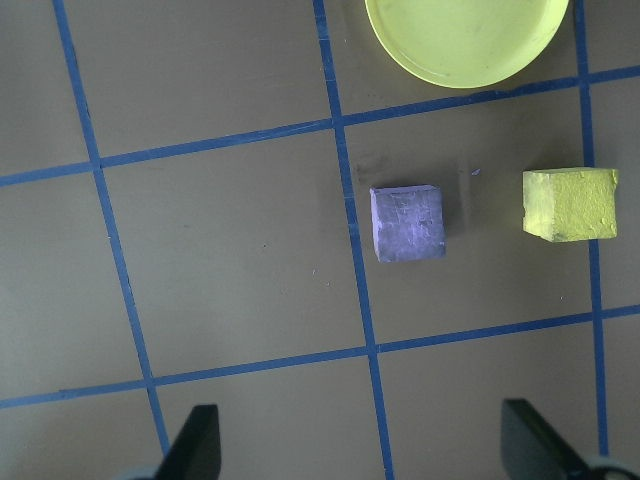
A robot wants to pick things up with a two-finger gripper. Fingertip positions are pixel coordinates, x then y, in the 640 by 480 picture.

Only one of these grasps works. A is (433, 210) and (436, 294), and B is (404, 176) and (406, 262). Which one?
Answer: B

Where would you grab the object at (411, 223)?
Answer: [[363, 224], [448, 218]]

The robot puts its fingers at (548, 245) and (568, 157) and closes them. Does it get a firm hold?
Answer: Yes

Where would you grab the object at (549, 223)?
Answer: [[561, 245], [568, 156]]

